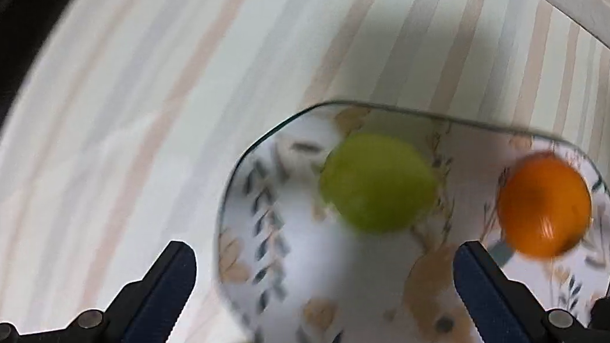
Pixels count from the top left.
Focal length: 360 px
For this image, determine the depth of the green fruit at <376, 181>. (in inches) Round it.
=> ~6 in
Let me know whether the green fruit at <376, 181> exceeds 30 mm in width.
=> yes
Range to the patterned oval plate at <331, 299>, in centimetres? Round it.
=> ~19 cm
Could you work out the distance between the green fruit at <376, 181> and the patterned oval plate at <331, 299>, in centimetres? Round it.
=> ~8 cm
